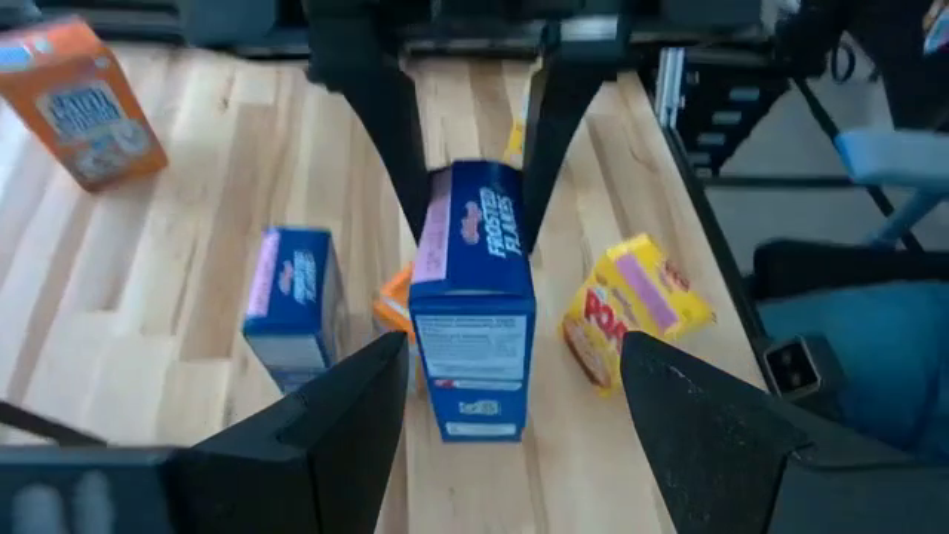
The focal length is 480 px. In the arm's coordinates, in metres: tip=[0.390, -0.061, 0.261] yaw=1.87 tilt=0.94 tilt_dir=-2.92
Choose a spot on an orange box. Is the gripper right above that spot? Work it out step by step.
Orange box: at (64, 83)
Spot straight below the gripper: (450, 513)
Offset right in the picture ≈ -0.307 m
Offset up in the picture ≈ 0.271 m
Picture right, in the arm's axes = (cos(yaw), sin(yaw)) = (cos(1.87), sin(1.87)) = (-0.295, 0.956)
Picture up, in the arm's axes = (-sin(yaw), cos(yaw)) = (-0.956, -0.295)
Move = offset right × picture right + offset up × picture up = -0.307 × (-0.295, 0.956) + 0.271 × (-0.956, -0.295) = (-0.169, -0.373) m
New position = tip + move = (0.390, -0.061) + (-0.169, -0.373) = (0.221, -0.434) m
Distance to move = √((-0.169)² + (-0.373)²) = 0.409 m
Lined up (within 0.02 m)? 0.409 ≥ 0.02, so no
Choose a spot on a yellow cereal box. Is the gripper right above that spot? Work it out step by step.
Yellow cereal box: at (638, 295)
Spot straight below the gripper: (450, 513)
Offset right in the picture ≈ 0.110 m
Offset up in the picture ≈ 0.114 m
Picture right, in the arm's axes = (cos(yaw), sin(yaw)) = (cos(1.87), sin(1.87)) = (-0.295, 0.956)
Picture up, in the arm's axes = (-sin(yaw), cos(yaw)) = (-0.956, -0.295)
Move = offset right × picture right + offset up × picture up = 0.110 × (-0.295, 0.956) + 0.114 × (-0.956, -0.295) = (-0.141, 0.072) m
New position = tip + move = (0.390, -0.061) + (-0.141, 0.072) = (0.249, 0.011) m
Distance to move = √((-0.141)² + 0.072²) = 0.158 m
Lined up (within 0.02 m)? 0.158 ≥ 0.02, so no
